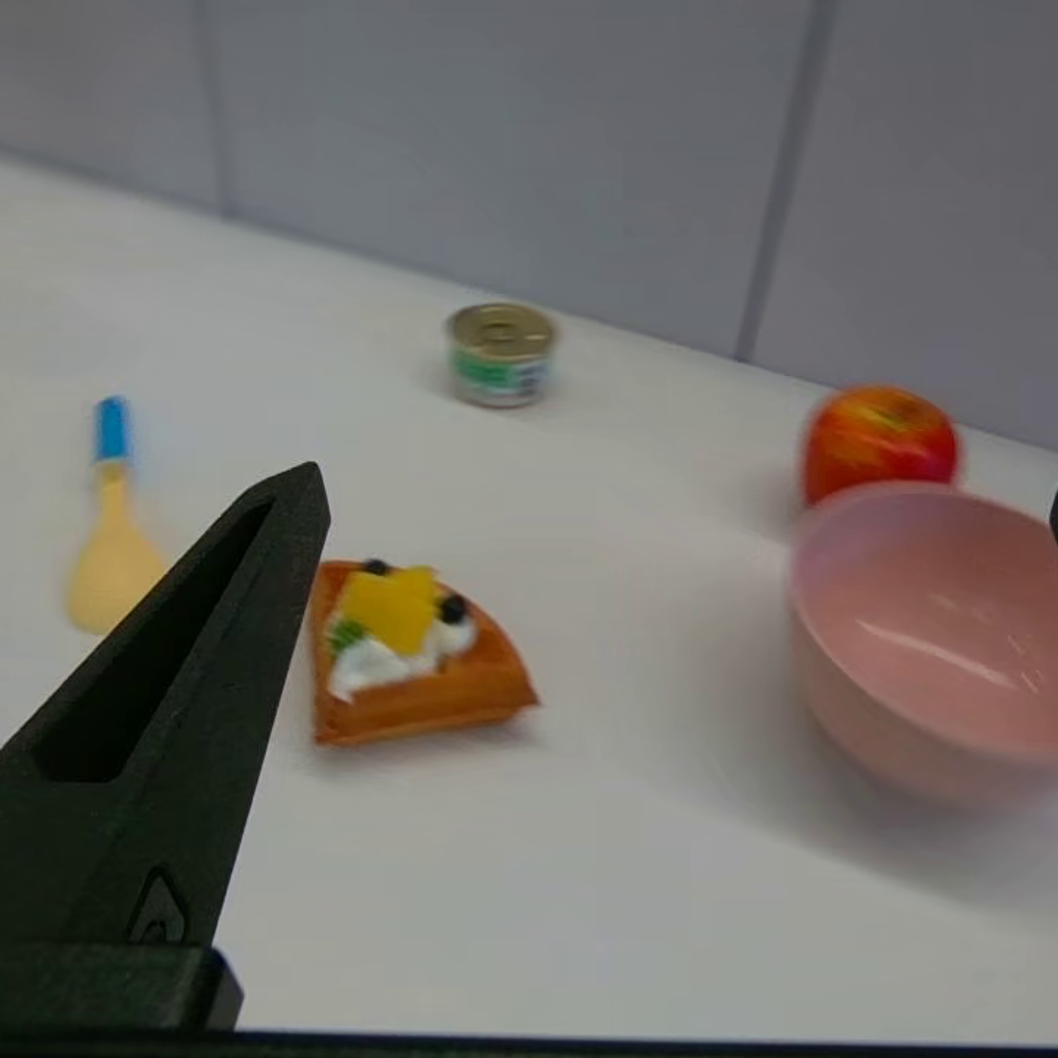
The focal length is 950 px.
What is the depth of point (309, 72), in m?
0.64
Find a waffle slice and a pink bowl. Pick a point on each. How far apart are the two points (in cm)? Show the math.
Waffle slice: pixel (413, 653), depth: about 37.3 cm
Pink bowl: pixel (949, 647), depth: about 44.1 cm
Offset across the image: about 23.6 cm
Depth offset = 44.1 - 37.3 = 6.8 cm
Straight-line distance = sqrt(offset across the image^2 + depth offset^2) = sqrt(23.6^2 + 6.8^2) = 24.6 cm
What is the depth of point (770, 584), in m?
0.49
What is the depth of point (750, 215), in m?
0.58
